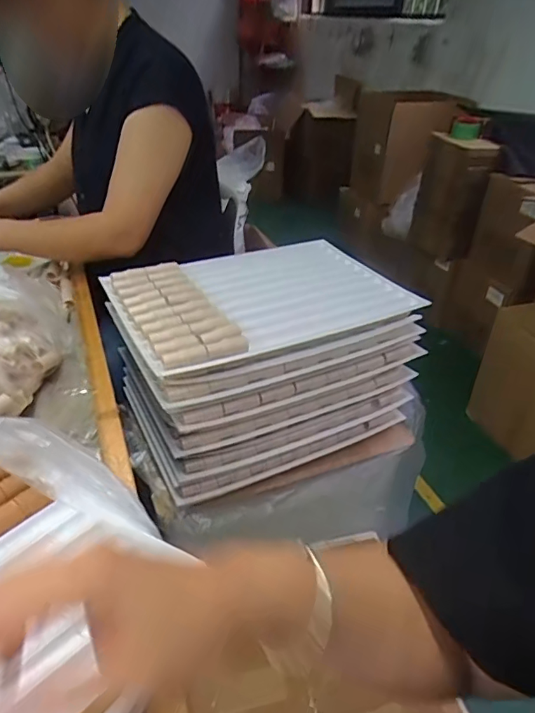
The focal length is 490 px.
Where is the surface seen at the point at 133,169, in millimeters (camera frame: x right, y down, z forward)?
(-238, -332, 862)

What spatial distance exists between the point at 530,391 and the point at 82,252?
1.417m

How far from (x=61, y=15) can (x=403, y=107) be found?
1904 millimetres

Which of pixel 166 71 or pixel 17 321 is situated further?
pixel 166 71

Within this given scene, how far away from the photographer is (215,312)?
70.8cm

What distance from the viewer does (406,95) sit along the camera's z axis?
7.889ft

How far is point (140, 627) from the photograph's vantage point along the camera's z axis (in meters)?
0.216

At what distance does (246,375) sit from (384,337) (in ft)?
0.814

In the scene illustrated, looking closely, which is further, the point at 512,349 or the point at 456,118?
the point at 456,118

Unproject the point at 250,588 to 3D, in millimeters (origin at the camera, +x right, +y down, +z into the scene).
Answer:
(-9, 122, 256)

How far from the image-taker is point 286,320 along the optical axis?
28.29 inches

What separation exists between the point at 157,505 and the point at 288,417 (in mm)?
256

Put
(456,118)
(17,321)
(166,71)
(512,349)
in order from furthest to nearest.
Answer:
(456,118) → (512,349) → (166,71) → (17,321)

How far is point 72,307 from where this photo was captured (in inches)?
33.60

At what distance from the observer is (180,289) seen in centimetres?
75.9

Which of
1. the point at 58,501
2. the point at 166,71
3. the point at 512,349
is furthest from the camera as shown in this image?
the point at 512,349

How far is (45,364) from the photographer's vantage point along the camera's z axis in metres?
0.677

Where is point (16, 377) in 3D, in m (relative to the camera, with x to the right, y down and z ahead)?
(-0.327, 0.028, 0.633)

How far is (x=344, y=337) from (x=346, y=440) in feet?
0.780

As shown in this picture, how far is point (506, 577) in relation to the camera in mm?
239

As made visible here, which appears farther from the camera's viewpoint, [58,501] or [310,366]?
[310,366]

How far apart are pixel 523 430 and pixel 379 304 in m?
1.167

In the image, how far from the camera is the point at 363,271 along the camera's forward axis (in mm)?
879
